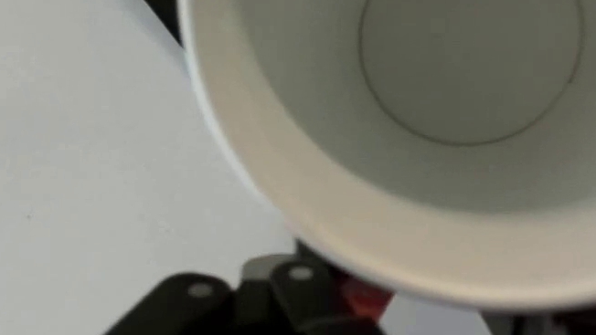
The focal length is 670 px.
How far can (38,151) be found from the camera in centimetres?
26.4

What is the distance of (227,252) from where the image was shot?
0.825ft

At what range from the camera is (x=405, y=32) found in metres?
0.198

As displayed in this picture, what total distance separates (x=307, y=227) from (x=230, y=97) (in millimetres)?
22

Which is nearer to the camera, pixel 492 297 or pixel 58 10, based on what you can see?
pixel 492 297

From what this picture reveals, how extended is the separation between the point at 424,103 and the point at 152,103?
108mm

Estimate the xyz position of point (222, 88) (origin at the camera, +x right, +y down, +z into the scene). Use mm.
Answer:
(-11, -11, 96)

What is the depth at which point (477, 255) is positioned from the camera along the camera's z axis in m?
0.102

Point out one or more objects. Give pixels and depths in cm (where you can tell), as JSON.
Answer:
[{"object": "white paper cup", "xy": [471, 40], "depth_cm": 19.4}, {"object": "handle", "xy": [365, 297]}]

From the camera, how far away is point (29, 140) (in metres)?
0.265

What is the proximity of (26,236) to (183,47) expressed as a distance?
0.331 feet

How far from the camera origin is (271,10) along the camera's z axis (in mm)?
118

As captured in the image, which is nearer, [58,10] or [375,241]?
[375,241]

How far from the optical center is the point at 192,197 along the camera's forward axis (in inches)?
9.94

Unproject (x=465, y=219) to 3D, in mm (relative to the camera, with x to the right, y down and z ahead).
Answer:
(28, 9, 115)

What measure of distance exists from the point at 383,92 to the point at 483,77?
28 mm

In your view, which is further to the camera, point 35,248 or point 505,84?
point 35,248

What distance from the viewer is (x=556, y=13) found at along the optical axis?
0.187m
